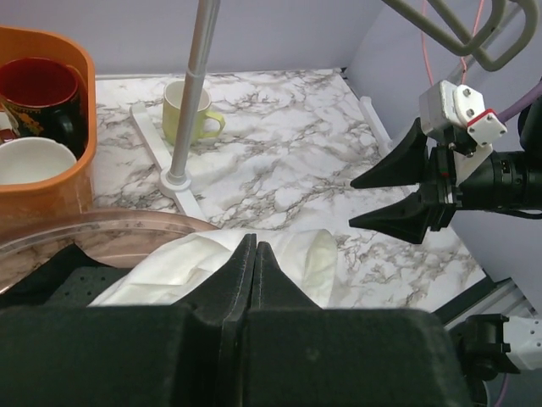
From the viewpoint of this photo, the surface at (x=28, y=19) is 21.9 inches away.
The depth of the surface at (x=63, y=376) is 1.2 inches.
The photo places the surface at (x=229, y=212) at a depth of 24.8 inches.
Checking the surface at (x=355, y=36) against the surface at (x=274, y=159), the farther from the camera turns out to be the surface at (x=355, y=36).
